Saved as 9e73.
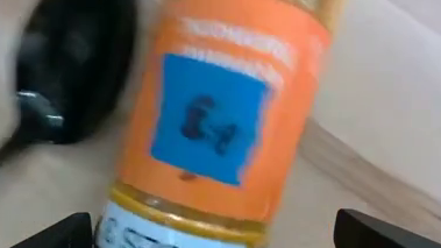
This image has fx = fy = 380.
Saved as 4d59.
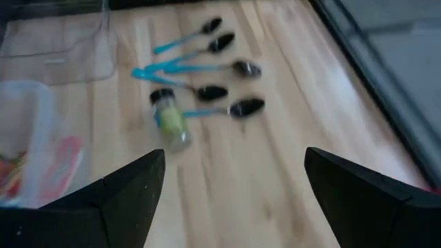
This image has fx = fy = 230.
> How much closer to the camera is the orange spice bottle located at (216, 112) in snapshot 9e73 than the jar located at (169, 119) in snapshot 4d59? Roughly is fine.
11 inches
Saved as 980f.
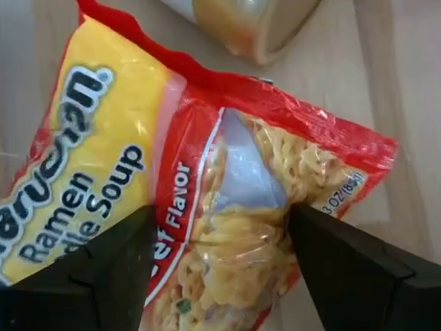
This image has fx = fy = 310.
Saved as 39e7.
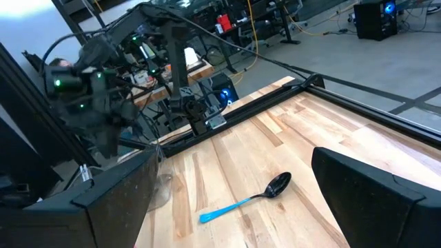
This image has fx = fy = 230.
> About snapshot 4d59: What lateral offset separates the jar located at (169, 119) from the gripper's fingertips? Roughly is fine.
left 4 inches
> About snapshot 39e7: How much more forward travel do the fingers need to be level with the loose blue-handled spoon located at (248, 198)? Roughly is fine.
11 inches
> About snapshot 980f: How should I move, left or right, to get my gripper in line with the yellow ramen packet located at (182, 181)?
left
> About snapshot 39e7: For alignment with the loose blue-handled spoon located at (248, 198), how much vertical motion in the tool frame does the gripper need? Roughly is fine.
down 10 inches
